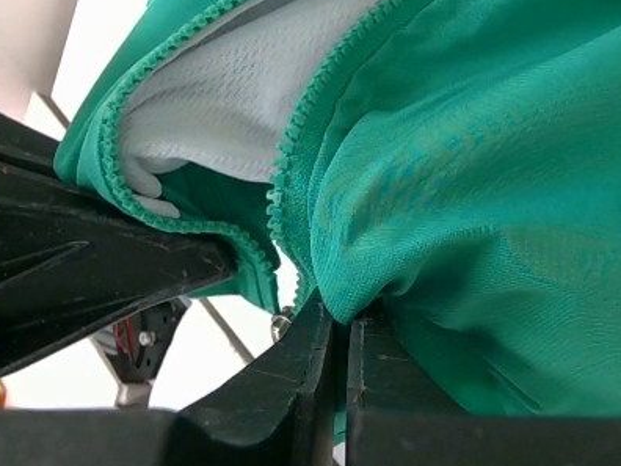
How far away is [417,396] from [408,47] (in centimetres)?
9.9

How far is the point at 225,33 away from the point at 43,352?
0.099m

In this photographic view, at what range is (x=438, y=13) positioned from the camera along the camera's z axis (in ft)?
0.501

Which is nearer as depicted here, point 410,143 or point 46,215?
point 410,143

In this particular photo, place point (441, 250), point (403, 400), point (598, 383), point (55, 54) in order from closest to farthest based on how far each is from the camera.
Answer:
point (403, 400), point (441, 250), point (598, 383), point (55, 54)

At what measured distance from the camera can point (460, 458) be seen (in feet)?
0.103

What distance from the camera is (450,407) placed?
0.077 metres

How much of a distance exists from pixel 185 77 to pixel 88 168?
0.109 ft

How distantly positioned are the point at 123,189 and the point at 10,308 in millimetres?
50

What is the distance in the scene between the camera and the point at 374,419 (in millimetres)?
35

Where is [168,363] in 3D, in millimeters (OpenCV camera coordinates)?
(-106, 98, 477)

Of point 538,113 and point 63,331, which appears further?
point 63,331

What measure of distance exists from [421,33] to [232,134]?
0.178 ft

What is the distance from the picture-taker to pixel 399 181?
12.5 cm

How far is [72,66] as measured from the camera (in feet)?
2.146

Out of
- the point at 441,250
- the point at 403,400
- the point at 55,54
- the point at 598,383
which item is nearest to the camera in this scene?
the point at 403,400

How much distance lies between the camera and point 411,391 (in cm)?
8.2

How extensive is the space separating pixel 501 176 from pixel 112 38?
0.539m

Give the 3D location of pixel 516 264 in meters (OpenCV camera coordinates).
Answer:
(0.044, 0.007, 0.128)

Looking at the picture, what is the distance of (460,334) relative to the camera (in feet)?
0.455

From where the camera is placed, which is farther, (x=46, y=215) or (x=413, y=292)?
(x=46, y=215)

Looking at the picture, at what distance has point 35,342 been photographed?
0.578 feet

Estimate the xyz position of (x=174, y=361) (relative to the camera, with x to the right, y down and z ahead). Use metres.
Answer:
(-0.100, 0.095, 0.470)
